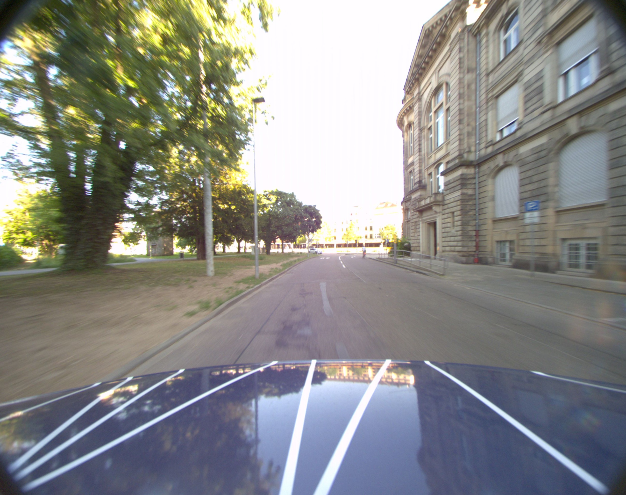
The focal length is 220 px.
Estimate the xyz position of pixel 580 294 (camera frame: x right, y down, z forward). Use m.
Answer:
(8.70, 1.46, 7.17)

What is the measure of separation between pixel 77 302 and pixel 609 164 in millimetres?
17986

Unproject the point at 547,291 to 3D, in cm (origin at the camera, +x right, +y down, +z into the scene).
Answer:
(821, 146, 774)

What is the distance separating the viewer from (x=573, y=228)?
30.4 ft

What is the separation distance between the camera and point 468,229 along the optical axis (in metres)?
14.5

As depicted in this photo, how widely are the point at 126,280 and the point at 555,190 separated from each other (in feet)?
62.2

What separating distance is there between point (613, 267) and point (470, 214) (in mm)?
7269

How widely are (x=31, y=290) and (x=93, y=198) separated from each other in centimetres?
375

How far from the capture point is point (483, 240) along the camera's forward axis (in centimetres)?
1408

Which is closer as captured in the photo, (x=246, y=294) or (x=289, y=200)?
(x=246, y=294)

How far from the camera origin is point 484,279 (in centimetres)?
1041

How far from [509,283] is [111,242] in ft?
55.1

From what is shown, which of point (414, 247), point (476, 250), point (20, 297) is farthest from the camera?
point (414, 247)

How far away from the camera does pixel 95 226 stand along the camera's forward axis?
8.87 m

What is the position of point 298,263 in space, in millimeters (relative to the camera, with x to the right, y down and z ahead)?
(-1495, 1264, 21219)

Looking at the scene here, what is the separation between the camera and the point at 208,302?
653 centimetres

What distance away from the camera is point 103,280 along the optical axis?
8538 mm

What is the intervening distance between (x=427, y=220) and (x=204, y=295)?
1811 cm

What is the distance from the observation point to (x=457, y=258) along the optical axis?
1499 cm

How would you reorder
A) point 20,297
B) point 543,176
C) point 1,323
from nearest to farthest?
point 1,323, point 20,297, point 543,176

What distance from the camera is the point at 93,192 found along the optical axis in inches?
338

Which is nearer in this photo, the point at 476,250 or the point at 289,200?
the point at 476,250
